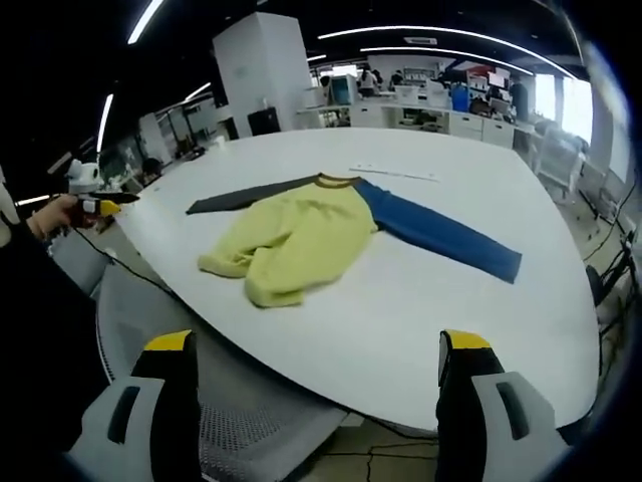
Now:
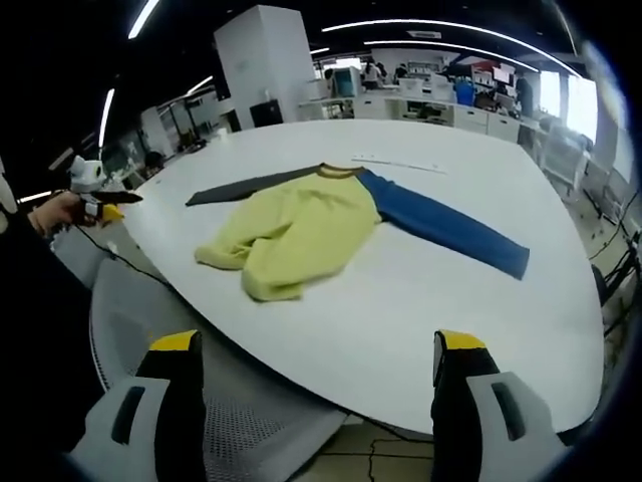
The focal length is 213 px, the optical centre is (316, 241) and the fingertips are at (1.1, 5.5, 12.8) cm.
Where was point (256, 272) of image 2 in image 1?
[258, 280]
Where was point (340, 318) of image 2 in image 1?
[340, 323]
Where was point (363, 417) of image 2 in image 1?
[364, 415]
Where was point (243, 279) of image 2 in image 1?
[245, 287]
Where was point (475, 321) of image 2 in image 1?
[474, 325]
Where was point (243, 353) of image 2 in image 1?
[244, 355]
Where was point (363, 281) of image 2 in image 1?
[361, 288]
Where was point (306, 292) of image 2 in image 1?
[307, 298]
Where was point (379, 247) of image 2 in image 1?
[376, 255]
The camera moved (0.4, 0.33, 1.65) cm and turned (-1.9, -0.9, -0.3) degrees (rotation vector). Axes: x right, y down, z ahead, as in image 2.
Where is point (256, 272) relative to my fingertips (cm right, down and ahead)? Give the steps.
Same point in image 1: (258, 280)
Lens distortion: small
Corrected for the turn = (258, 280) rotated by (1.9, 0.9, 0.3) degrees = (262, 272)
Shift in x = 262 - 256 = 6 px, too small to triangulate
Depth: about 31.4 cm
Right of the camera: about -9.2 cm
Down from the camera: about 4.7 cm
From the fingertips = (right, down, depth) - fingertips = (-9.2, 4.7, 31.4) - (1.1, 5.5, 12.8) = (-10.3, -0.8, 18.6) cm
Would closing now pinch that exact spot? no
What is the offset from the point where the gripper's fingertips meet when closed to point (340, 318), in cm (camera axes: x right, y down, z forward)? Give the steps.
Same point in image 1: (340, 323)
Lens distortion: small
Corrected for the turn = (340, 323) rotated by (1.9, 0.9, 0.3) degrees = (343, 315)
Shift in x = 343 - 340 = 3 px, too small to triangulate
Depth: about 26.0 cm
Right of the camera: about 3.1 cm
Down from the camera: about 9.9 cm
From the fingertips = (right, down, depth) - fingertips = (3.1, 9.9, 26.0) - (1.1, 5.5, 12.8) = (2.0, 4.4, 13.2) cm
Would closing now pinch that exact spot? no
